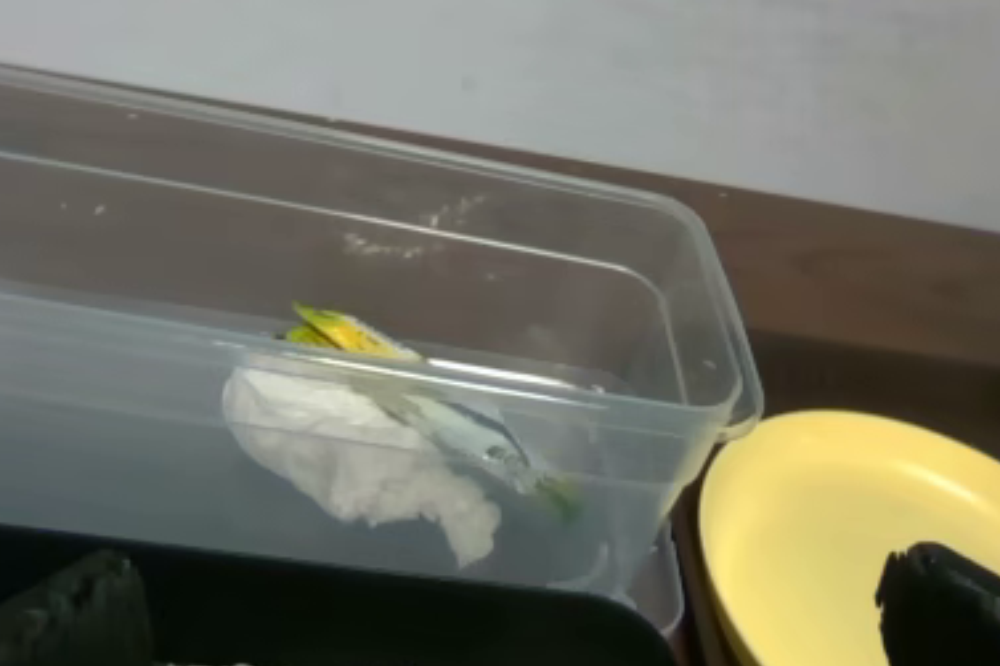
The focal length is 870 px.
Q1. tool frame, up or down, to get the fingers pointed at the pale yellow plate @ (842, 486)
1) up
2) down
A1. 2)

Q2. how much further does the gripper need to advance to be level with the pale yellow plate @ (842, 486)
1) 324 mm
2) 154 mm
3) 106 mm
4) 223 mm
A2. 4)

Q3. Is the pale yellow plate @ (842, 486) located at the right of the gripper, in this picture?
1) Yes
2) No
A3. 1)

